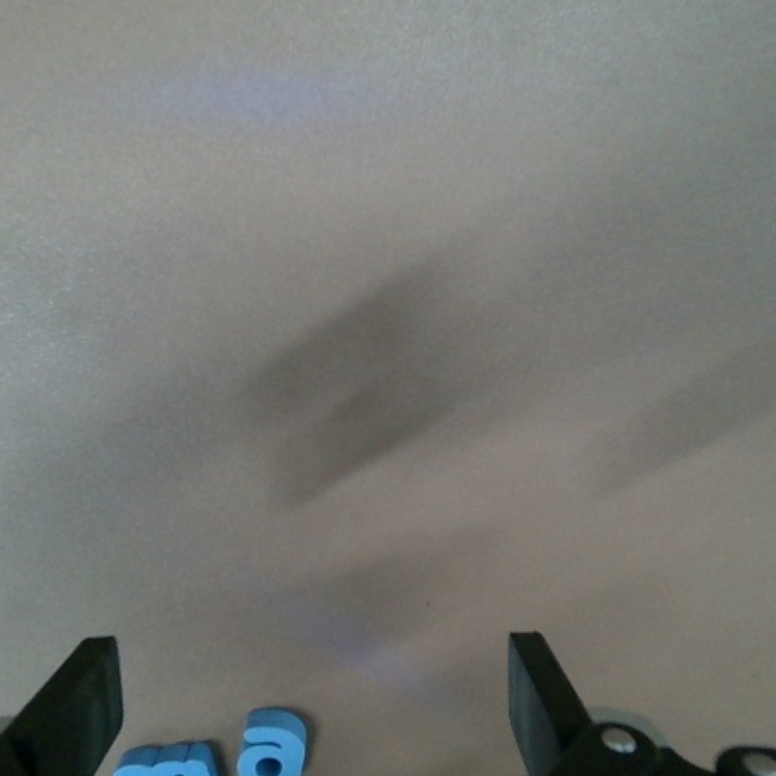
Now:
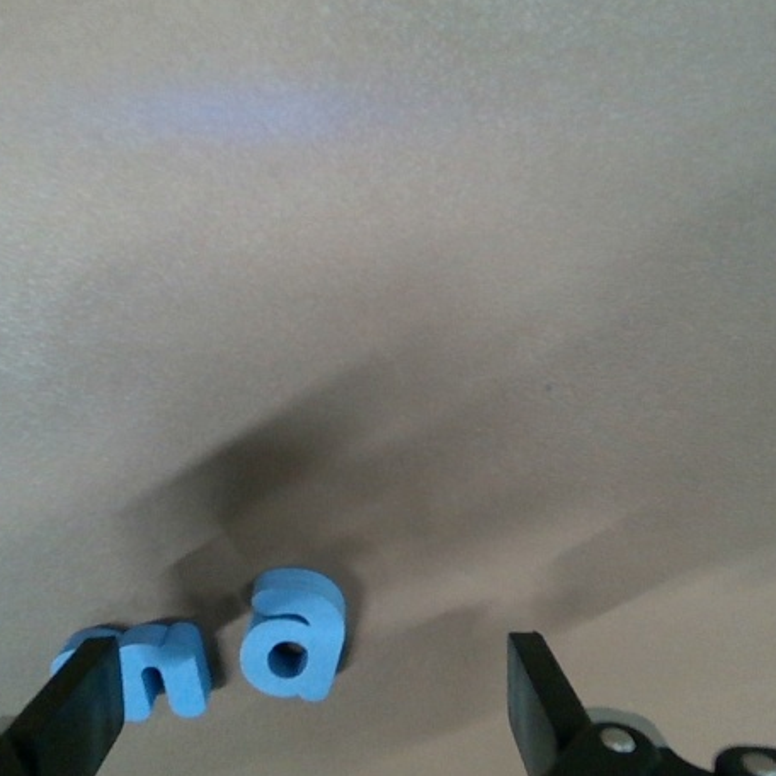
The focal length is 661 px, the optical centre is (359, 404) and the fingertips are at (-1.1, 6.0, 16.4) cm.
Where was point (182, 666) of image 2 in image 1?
[199, 773]
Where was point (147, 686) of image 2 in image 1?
out of view
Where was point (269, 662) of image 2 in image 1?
[256, 770]
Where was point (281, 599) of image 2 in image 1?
[263, 733]
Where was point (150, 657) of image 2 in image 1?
[178, 768]
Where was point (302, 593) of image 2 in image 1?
[277, 729]
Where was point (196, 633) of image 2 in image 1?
[208, 751]
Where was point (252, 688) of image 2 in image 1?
out of view
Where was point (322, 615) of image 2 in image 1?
[290, 742]
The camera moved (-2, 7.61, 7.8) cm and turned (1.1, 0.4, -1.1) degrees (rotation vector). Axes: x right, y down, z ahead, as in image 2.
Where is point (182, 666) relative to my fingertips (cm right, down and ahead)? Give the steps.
Match in image 1: (199, 773)
Lens distortion: small
Without the rotation = (199, 773) rotated by (-1.1, -0.4, 1.1) degrees = (185, 787)
Disparity in y = 787 - 666 = 121 px
Pixels from centre = 787 - 404 = 383 px
Depth = (focal length * move down - pixels from centre * move ahead) / disparity = (661 * 7.61 - 383 * 7.8) / 121 = (5030.21 - 2987.4) / 121 = 2042.81 / 121 = 16.9 cm
Right of the camera = (x - centre x) * depth / focal length = (182 - 359) * 16.9 / 661 = -4.5 cm
Down from the camera = (y - centre y) * depth / focal length = (666 - 404) * 16.9 / 661 = 6.7 cm
Offset = (right, down, depth) - fingertips = (-4.5, 6.7, 16.9) - (-1.1, 6.0, 16.4) = (-3.4, 0.7, 0.5) cm
If I closed now, would that point be between the fingertips? maybe
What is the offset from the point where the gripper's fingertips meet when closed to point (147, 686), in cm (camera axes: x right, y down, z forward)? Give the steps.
Match in image 1: out of view, so can't triangulate
Depth by eye ~ 16.1 cm
Right of the camera = (x - centre x) * depth / focal length = (147 - 359) * 16.1 / 661 = -5.2 cm
Down from the camera = (y - centre y) * depth / focal length = (686 - 404) * 16.1 / 661 = 6.9 cm
Offset = (right, down, depth) - fingertips = (-5.2, 6.9, 16.1) - (-1.1, 6.0, 16.4) = (-4.1, 0.9, -0.3) cm
If I closed now, would that point be between the fingertips? maybe
